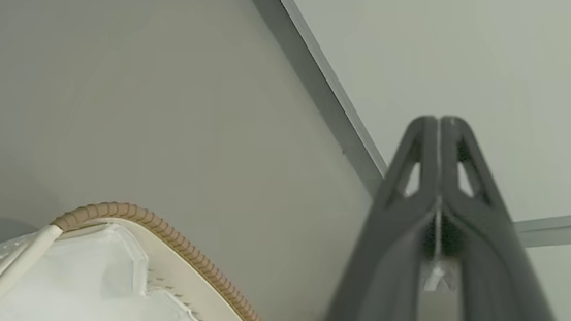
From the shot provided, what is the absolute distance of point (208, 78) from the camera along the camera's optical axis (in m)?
0.692

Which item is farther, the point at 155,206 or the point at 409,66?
the point at 409,66

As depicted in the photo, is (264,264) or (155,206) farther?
(264,264)

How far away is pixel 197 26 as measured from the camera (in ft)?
2.266

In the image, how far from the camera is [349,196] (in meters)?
0.902

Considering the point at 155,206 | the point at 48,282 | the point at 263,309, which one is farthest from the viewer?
the point at 263,309

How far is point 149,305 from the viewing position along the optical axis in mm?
491

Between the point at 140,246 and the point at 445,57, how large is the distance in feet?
1.499

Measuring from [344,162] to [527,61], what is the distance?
15.19 inches

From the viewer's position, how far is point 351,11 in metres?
0.699

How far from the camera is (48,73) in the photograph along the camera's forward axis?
53.9 centimetres

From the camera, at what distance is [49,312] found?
0.456m

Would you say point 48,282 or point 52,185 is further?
point 52,185

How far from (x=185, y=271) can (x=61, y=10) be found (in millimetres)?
294

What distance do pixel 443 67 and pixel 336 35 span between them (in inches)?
6.50

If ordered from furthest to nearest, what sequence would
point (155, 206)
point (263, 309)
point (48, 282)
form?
point (263, 309), point (155, 206), point (48, 282)

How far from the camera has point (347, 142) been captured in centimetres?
92.1

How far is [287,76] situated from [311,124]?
88 mm

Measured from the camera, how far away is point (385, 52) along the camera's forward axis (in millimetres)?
717

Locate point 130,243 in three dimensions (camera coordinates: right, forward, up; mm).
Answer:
(-112, 433, -61)

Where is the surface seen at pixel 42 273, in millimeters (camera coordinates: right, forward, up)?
(-171, 433, -80)

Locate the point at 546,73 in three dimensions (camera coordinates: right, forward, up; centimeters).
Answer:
(35.2, 62.4, 11.6)

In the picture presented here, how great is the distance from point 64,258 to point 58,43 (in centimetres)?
23.2
